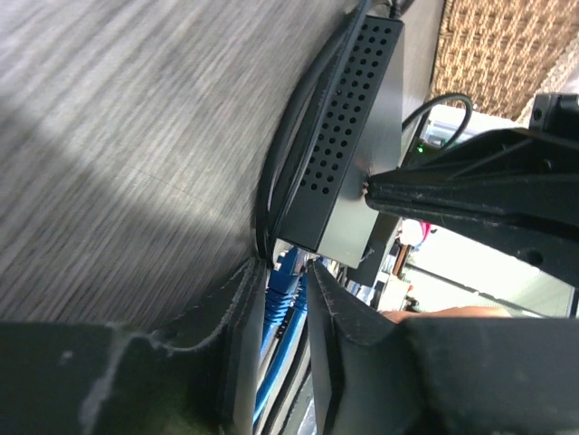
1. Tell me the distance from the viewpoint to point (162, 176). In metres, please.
Point (162, 176) sits about 0.083 metres away.
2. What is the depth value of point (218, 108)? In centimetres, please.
Roughly 9.3 centimetres.
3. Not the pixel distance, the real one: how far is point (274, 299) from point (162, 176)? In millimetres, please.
Approximately 84 millimetres.
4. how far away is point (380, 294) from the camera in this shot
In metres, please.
I'd estimate 1.013 metres.
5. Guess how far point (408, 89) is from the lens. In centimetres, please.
Roughly 37.4 centimetres.
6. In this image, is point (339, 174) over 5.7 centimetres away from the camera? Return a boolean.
true
